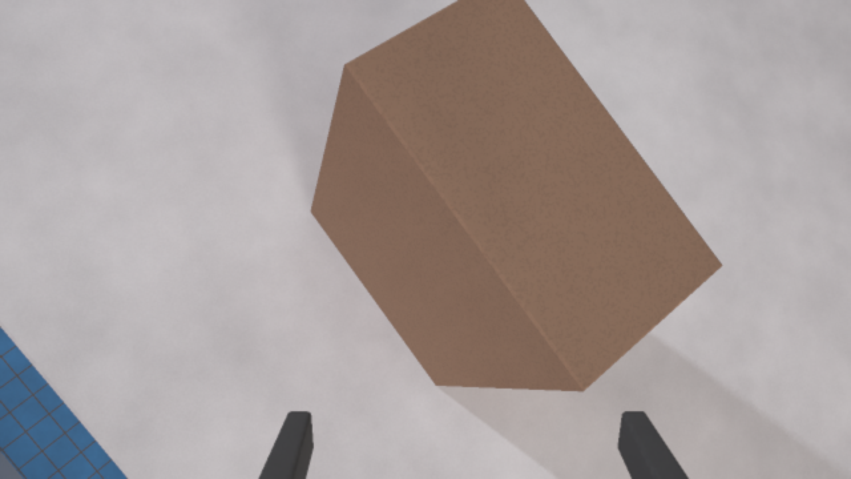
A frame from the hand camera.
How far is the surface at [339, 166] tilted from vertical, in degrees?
0°.

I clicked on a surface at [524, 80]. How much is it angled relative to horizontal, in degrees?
0°.

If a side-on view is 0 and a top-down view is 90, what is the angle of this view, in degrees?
72°.

